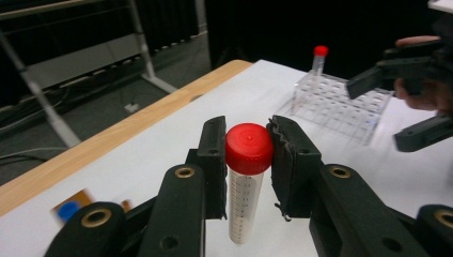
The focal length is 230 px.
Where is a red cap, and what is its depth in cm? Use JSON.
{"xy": [249, 147], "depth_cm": 9.1}
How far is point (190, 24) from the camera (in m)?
2.535
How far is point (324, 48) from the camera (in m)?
0.436
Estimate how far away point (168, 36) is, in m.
2.404
